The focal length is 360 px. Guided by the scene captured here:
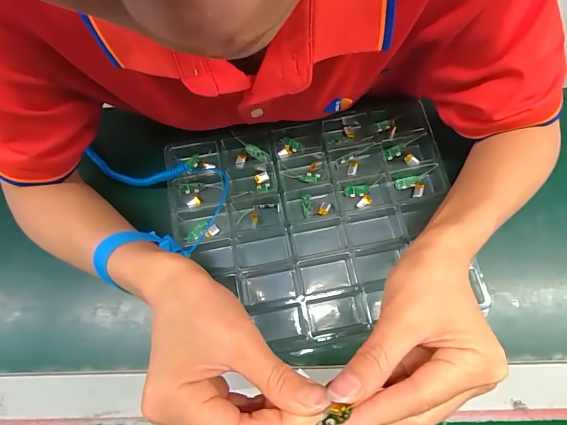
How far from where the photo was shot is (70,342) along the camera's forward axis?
0.360 m

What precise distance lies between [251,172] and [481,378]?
30.0cm

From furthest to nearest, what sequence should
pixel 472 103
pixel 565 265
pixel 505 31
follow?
pixel 565 265 → pixel 472 103 → pixel 505 31

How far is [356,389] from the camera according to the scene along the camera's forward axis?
174 mm

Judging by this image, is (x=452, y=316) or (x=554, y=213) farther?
(x=554, y=213)

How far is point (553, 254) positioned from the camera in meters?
0.363

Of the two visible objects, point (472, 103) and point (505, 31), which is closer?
point (505, 31)

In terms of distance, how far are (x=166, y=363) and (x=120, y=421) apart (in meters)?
0.223

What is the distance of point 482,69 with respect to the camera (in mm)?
275

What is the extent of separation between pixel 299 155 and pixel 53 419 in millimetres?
362

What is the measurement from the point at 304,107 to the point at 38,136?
0.223 m

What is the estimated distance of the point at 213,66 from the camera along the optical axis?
10.05 inches

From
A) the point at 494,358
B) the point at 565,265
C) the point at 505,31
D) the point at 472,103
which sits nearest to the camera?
the point at 494,358

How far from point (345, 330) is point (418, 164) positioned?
195 mm

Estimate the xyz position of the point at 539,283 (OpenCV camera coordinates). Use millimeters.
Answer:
(257, 71, 359)

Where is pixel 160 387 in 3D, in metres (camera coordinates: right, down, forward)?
(-0.059, 0.085, 0.172)

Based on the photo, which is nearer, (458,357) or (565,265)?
(458,357)

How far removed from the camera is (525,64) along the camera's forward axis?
0.862 ft

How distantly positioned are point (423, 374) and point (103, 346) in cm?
31.6

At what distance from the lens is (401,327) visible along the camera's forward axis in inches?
7.29

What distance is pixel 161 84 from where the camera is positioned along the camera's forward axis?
0.291 metres

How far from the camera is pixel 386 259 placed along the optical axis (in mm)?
381

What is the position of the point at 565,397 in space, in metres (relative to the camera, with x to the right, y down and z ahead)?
(0.259, 0.170, 0.329)
